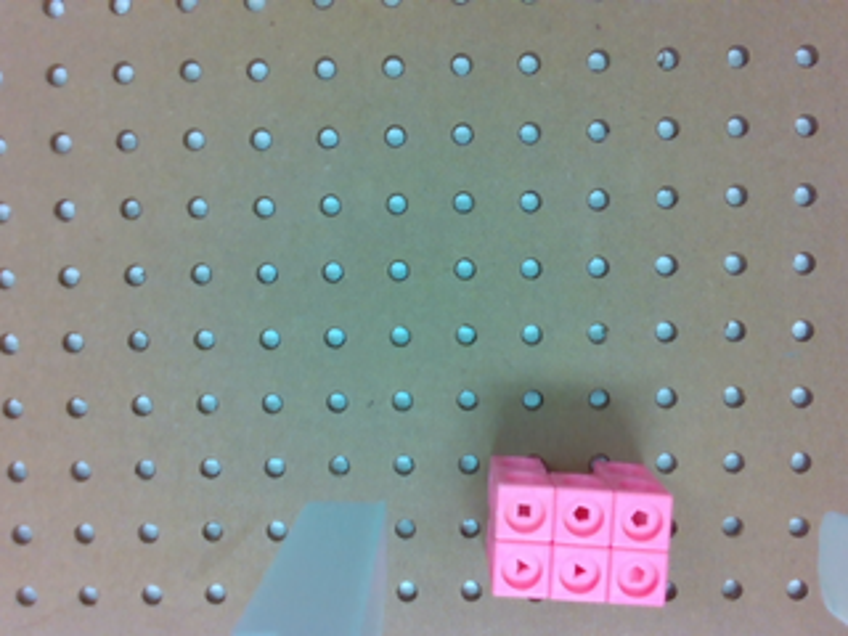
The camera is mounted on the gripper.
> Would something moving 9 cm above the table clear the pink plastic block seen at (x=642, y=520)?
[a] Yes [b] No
a
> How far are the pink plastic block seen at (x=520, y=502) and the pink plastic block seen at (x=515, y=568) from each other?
2.3 cm.
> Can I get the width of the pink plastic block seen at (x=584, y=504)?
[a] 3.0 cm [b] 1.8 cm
b
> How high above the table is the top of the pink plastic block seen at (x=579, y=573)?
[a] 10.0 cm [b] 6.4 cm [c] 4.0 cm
c
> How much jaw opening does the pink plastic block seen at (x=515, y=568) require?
1.9 cm.
